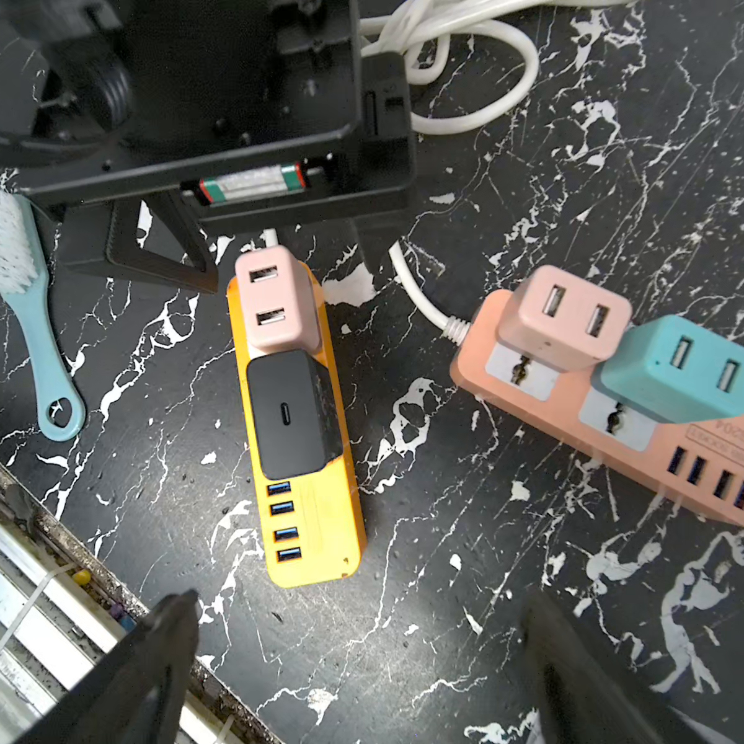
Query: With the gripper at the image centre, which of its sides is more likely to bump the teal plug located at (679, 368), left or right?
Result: right
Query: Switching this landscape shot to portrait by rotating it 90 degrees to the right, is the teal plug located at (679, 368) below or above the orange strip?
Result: below
